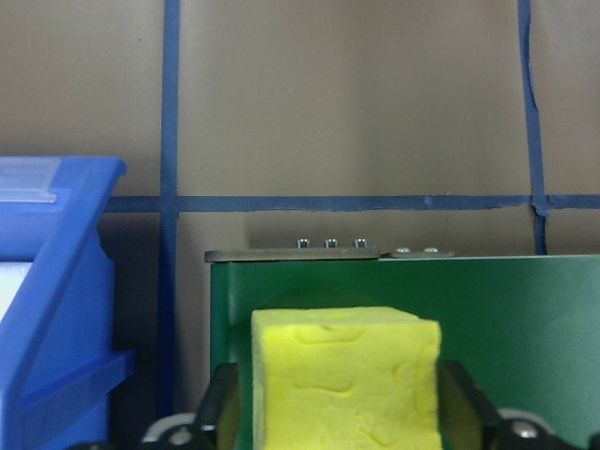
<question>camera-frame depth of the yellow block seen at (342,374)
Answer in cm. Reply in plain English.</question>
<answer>Seen from the camera, the yellow block seen at (342,374) lies at a depth of 14.2 centimeters.</answer>
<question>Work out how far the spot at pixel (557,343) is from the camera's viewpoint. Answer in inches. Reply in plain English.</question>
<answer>From the lens, the spot at pixel (557,343) is about 8.2 inches away.</answer>
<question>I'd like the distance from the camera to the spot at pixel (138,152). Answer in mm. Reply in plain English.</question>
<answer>From the viewpoint of this photo, the spot at pixel (138,152) is 269 millimeters away.</answer>
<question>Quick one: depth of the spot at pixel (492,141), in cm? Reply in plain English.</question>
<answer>The spot at pixel (492,141) sits 29.3 centimeters from the camera.</answer>
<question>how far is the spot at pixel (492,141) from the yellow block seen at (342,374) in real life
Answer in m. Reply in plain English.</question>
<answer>The actual distance between the yellow block seen at (342,374) and the spot at pixel (492,141) is close to 0.217 meters.</answer>
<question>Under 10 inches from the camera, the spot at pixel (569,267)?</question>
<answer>Yes.</answer>
